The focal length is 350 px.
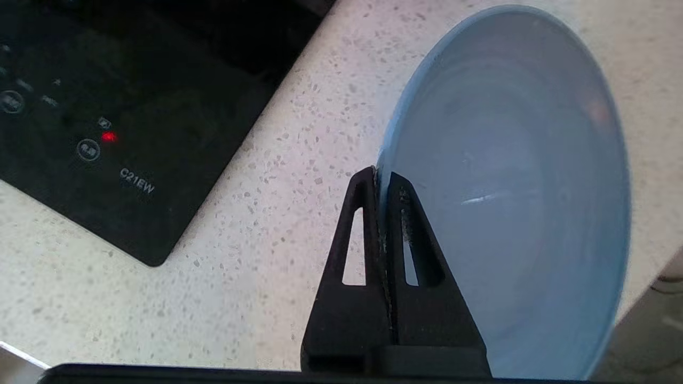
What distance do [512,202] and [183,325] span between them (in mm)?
224

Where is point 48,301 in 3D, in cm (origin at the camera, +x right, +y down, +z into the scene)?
(-19.1, 6.9, 21.8)

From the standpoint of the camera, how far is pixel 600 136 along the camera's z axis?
0.210m

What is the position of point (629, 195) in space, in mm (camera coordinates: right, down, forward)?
(177, 1, 212)

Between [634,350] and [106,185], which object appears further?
[634,350]

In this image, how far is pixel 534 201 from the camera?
0.207 metres

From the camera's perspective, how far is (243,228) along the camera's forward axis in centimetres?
22.0

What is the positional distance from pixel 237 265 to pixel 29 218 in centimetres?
13.2

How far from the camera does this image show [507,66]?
180 mm

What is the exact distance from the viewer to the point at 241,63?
200 mm

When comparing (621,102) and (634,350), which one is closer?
(621,102)

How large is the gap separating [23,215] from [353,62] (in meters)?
0.226

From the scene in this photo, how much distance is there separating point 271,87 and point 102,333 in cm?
19.5

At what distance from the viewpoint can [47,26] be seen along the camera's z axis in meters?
0.188

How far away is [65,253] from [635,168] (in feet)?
1.240

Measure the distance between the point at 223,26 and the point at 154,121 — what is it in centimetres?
6.8

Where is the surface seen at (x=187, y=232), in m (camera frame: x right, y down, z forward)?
(-0.101, 0.025, 0.219)

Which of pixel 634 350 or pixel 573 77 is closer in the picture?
pixel 573 77

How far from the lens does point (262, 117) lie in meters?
0.209

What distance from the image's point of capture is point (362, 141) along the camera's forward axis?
0.215 meters

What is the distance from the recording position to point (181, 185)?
209 millimetres
